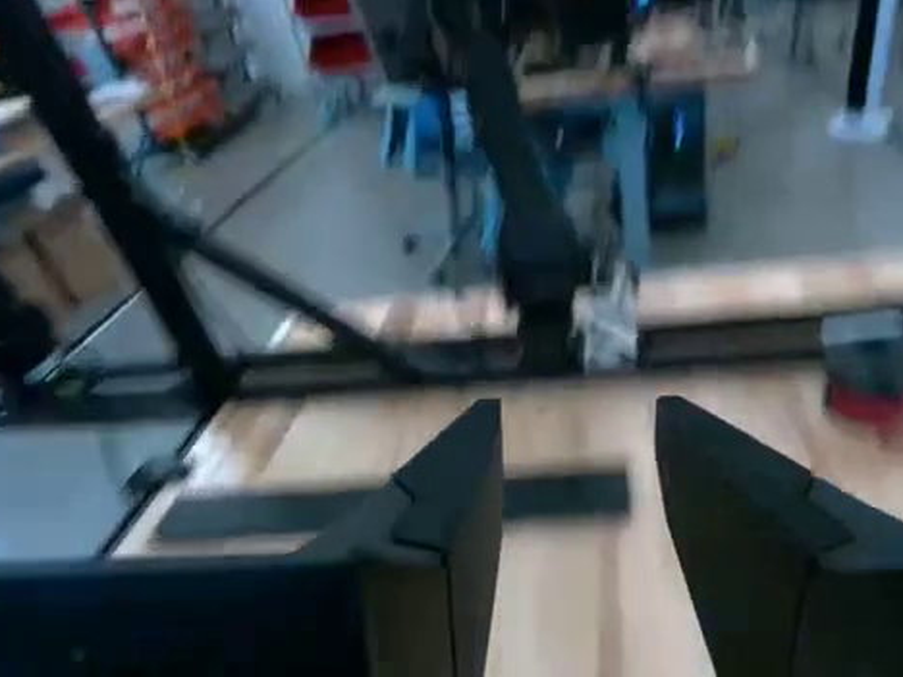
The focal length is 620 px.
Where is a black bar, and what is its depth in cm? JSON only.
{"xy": [37, 66], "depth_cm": 47.4}
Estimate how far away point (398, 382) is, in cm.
63.6
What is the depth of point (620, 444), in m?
0.53
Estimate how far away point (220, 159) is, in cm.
421.1
